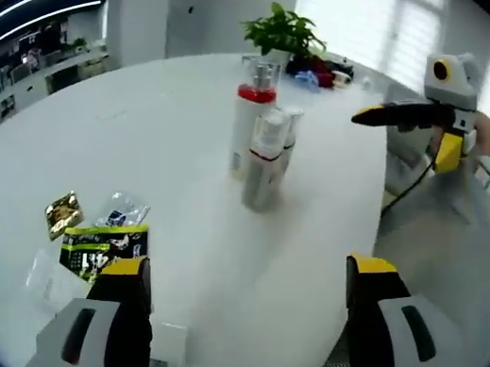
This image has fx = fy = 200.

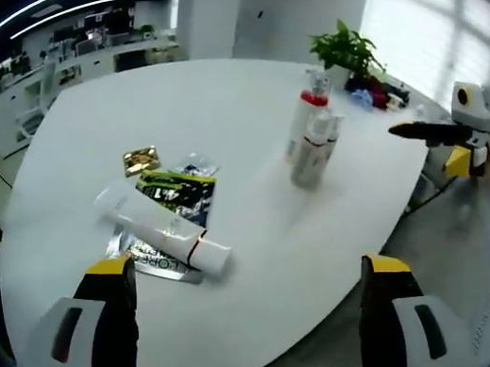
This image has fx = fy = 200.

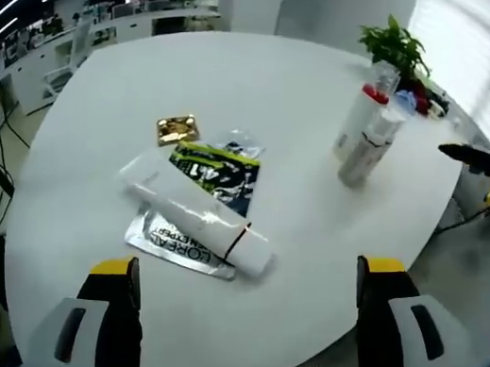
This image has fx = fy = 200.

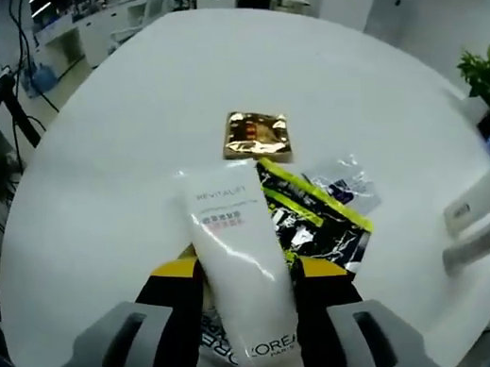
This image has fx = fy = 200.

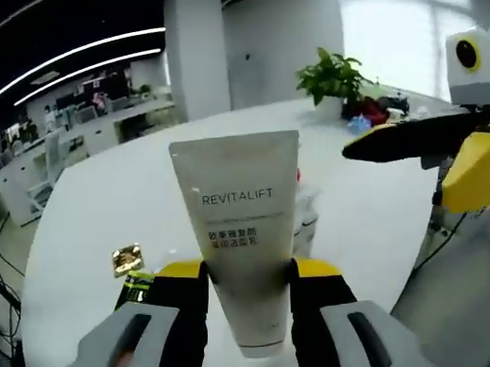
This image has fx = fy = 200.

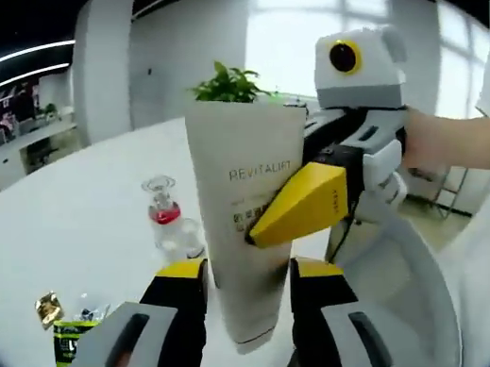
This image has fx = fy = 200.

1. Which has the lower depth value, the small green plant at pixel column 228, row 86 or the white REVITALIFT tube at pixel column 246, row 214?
the white REVITALIFT tube
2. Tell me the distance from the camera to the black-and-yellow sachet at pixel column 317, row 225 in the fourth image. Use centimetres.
14.7 cm
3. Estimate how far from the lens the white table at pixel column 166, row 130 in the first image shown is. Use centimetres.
35.7 cm
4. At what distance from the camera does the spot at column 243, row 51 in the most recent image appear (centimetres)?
204.4 cm
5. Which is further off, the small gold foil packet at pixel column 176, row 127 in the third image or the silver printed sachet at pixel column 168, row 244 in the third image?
the small gold foil packet
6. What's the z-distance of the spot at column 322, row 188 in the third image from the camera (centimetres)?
26.2 cm
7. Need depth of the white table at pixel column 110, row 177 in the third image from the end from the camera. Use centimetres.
15.9 cm
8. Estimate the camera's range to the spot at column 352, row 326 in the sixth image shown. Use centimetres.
4.6 cm
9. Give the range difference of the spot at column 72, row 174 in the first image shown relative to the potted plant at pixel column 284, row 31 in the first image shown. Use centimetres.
-51.3 cm
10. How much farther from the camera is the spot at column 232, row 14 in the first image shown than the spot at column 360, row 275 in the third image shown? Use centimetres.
185.2 cm
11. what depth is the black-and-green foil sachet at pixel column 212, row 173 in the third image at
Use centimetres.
24.6 cm
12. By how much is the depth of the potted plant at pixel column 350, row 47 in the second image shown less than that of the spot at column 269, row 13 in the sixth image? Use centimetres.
95.8 cm
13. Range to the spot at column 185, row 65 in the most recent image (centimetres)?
236.1 cm
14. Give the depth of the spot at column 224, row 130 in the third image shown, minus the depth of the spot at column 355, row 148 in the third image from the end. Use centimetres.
10.6 cm
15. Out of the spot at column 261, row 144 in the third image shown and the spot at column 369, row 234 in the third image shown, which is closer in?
the spot at column 369, row 234 in the third image shown
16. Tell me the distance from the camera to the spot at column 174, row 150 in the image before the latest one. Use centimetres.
7.4 cm
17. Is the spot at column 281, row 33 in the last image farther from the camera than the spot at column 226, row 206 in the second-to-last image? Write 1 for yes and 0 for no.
1
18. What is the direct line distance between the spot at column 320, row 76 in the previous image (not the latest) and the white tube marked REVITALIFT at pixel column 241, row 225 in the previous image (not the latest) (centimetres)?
101.3 cm
